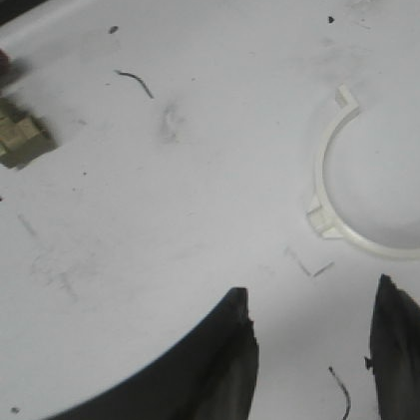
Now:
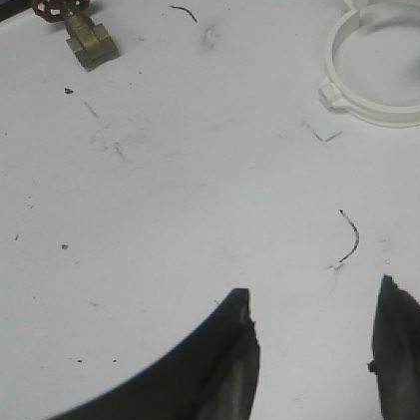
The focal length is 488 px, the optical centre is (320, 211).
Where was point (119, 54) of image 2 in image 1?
[55, 145]
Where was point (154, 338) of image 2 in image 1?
out of view
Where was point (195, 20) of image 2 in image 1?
[149, 95]
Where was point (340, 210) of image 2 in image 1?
[330, 369]
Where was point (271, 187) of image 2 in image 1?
hidden
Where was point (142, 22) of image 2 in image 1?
[82, 95]
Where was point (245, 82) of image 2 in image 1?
[217, 190]
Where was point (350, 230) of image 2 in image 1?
[341, 395]
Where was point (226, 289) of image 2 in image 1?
out of view
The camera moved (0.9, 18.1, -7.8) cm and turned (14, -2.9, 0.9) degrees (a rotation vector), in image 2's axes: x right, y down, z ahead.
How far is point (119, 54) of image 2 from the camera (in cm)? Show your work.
In image 1: (55, 145)
Lens distortion: small
Corrected for the turn = (55, 145) rotated by (-14, 2.9, -0.9) degrees = (87, 269)
Disparity in y = 269 - 54 = 215 px
Pixels from centre = 269 - 211 = 58 px
Depth = (focal length × move down - pixels from centre × move ahead) / disparity = (488 × 18.1 - 58 × (-7.8)) / 215 = (8832.8 - (-452.4)) / 215 = 9285.2 / 215 = 43.2 cm
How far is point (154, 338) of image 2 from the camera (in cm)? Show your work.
In image 1: out of view, so can't triangulate
Depth by eye ≈ 33.3 cm
